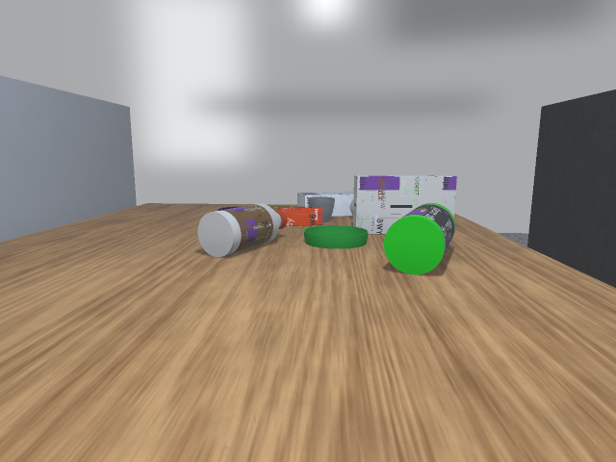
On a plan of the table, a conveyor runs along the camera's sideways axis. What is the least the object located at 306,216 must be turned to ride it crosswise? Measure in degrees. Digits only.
76

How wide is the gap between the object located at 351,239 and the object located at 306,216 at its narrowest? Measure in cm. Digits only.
10.4

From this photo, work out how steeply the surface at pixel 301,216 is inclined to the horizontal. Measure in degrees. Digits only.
90

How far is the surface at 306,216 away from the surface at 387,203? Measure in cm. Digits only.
15.5

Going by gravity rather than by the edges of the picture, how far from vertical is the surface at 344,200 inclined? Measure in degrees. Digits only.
0

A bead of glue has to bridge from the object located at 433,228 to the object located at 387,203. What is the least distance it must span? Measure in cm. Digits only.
4.2

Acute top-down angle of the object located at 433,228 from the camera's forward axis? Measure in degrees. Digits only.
24

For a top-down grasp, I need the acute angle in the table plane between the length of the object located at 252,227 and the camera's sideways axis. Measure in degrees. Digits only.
61

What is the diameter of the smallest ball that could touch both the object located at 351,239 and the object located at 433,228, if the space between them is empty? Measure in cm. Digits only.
5.5

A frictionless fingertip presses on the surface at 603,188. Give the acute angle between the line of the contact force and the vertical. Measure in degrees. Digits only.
90

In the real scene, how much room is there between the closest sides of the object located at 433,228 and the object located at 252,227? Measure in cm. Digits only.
16.8

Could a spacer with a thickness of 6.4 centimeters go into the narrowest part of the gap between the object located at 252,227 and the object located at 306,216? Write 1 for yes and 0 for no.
1

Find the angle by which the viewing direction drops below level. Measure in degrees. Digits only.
10

